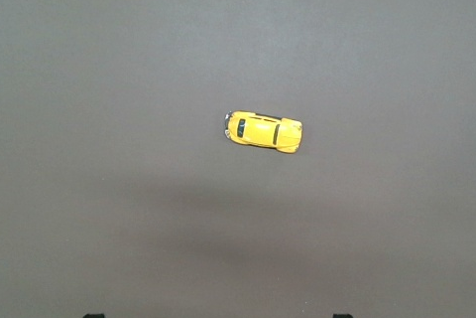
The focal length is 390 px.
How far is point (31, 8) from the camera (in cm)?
54.7
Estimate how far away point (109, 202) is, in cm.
59.8
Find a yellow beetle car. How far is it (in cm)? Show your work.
Location: (247, 127)
Endpoints: (226, 123), (301, 138)
Size in the image = √((301 − 226)² + (138 − 123)²) = 76 px
Physical size ≈ 11.0 cm
Depth = focal length × physical size ÷ size in the image = 390 × 11.0 ÷ 76 = 56.4 cm
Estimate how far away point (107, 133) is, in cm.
57.8
